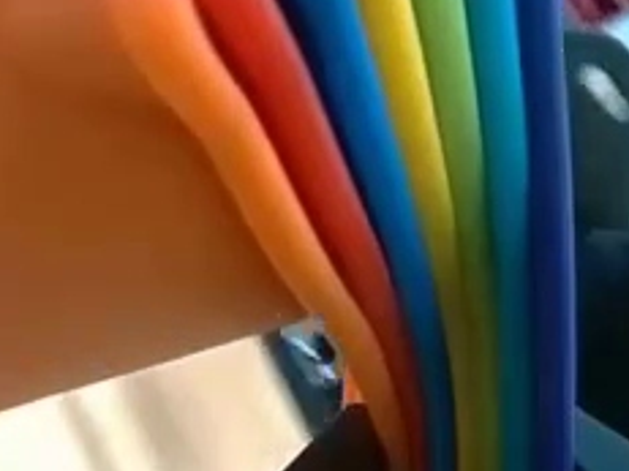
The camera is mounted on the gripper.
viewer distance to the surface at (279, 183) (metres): 0.076
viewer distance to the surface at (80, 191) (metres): 0.086
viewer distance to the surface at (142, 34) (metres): 0.070
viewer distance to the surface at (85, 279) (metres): 0.092
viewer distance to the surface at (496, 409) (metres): 0.084
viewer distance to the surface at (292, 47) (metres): 0.072
